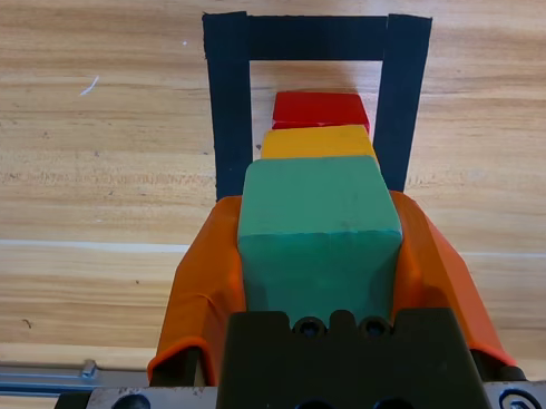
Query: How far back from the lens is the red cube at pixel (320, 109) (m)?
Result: 0.194 m
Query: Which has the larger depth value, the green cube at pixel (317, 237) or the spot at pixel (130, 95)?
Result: the spot at pixel (130, 95)
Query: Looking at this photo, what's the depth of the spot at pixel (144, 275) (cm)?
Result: 27.8 cm
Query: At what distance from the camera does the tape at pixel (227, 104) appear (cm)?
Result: 21.6 cm
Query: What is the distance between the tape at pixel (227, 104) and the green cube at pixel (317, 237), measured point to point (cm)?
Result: 12.6 cm
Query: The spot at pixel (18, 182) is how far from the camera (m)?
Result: 0.246 m
